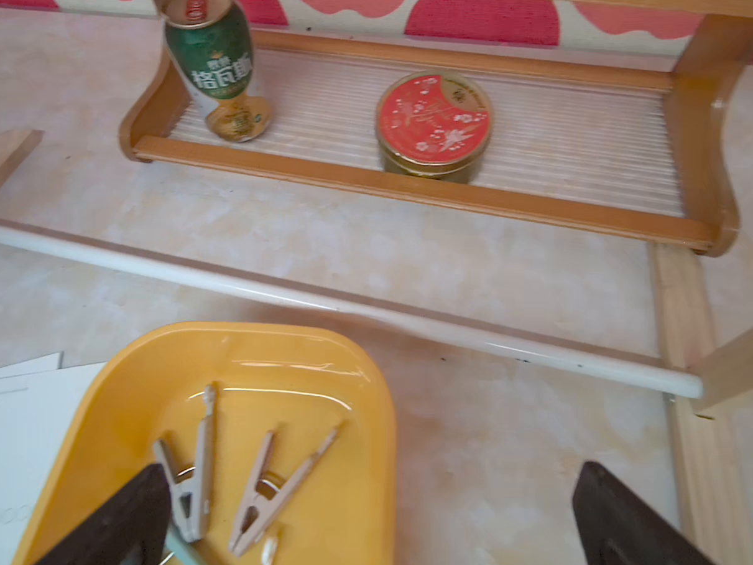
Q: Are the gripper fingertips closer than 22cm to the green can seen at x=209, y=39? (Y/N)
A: N.
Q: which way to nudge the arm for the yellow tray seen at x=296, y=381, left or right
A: Left.
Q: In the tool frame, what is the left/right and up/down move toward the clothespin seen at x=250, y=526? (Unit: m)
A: 0.066m to the left and 0.142m down.
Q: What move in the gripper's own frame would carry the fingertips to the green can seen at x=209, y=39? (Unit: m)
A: 0.120m to the left, 0.081m up and 0.278m forward.
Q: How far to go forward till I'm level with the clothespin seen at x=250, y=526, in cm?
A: 8.0cm.
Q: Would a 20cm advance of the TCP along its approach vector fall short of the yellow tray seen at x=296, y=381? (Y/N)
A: N.
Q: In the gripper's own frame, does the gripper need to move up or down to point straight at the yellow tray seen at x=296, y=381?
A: Down.
